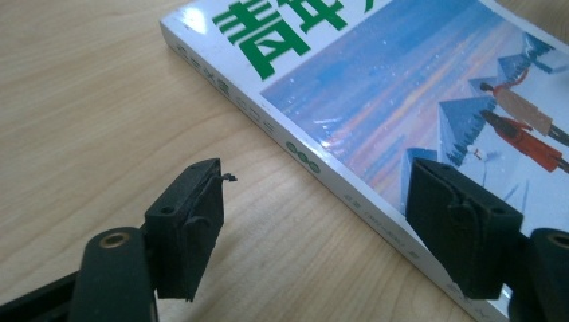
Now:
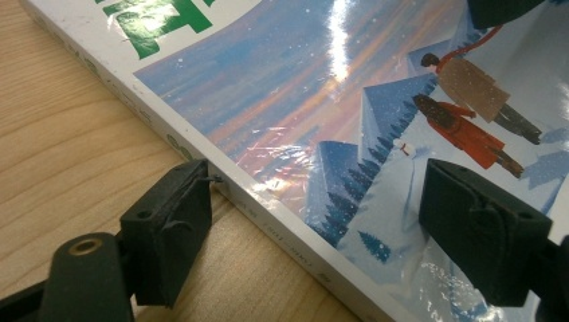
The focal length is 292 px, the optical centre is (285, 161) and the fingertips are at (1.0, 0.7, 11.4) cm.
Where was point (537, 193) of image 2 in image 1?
out of view
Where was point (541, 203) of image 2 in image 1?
out of view
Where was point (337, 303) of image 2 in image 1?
[420, 275]
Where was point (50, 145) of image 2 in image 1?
[199, 148]
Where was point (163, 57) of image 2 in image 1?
[278, 78]
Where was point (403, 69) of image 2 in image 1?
[467, 90]
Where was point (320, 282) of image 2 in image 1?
[407, 258]
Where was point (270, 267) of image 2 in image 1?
[367, 246]
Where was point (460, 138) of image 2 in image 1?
[525, 146]
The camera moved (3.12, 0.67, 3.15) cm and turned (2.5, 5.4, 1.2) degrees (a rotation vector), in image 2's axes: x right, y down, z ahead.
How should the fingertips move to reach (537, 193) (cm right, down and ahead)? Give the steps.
In image 1: out of view, so can't triangulate
Estimated depth ≈ 10.8 cm
Right of the camera = (x - centre x) × depth / focal length = (537 - 285) × 10.8 / 292 = 9.3 cm
Down from the camera = (y - centre y) × depth / focal length = (193 - 161) × 10.8 / 292 = 1.2 cm
Offset = (right, down, depth) - fingertips = (9.3, 1.2, 10.8) - (1.0, 0.7, 11.4) = (8.3, 0.5, -0.6) cm
Would the fingertips close on that exact spot? no
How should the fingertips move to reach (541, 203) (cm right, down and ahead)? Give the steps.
In image 1: out of view, so can't triangulate
Estimated depth ≈ 10.6 cm
Right of the camera = (x - centre x) × depth / focal length = (541 - 285) × 10.6 / 292 = 9.3 cm
Down from the camera = (y - centre y) × depth / focal length = (203 - 161) × 10.6 / 292 = 1.5 cm
Offset = (right, down, depth) - fingertips = (9.3, 1.5, 10.6) - (1.0, 0.7, 11.4) = (8.3, 0.8, -0.8) cm
Would the fingertips close on that exact spot? no
